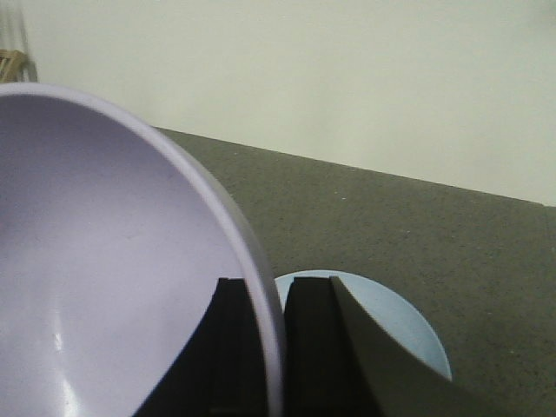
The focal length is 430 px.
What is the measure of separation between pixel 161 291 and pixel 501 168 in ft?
2.059

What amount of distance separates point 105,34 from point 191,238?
2.574 feet

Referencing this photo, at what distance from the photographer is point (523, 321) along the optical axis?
479mm

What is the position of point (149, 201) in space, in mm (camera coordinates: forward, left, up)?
(144, 43, -2)

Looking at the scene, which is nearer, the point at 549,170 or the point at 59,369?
the point at 59,369

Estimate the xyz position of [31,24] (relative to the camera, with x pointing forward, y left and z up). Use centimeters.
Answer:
(85.7, 48.5, 33.6)

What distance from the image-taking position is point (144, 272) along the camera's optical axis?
0.510 ft

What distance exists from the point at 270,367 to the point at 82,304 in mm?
109

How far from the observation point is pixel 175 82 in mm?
799

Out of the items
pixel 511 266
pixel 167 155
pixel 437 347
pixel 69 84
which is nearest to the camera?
pixel 167 155

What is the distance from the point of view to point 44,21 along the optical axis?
0.840 metres

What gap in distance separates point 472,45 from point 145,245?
1.867 feet

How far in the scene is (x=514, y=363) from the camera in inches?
17.19

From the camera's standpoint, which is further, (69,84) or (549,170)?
(69,84)

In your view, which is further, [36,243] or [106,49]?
[106,49]

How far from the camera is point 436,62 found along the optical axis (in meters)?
0.608

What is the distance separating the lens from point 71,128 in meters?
0.126

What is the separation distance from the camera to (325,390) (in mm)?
73

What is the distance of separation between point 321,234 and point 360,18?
31.3 cm

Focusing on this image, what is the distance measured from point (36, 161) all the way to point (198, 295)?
68 mm

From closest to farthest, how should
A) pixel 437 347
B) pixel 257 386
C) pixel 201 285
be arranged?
pixel 257 386 → pixel 201 285 → pixel 437 347

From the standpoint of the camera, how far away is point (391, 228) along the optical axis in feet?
1.998

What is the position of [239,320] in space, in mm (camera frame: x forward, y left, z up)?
(92, 8, -27)
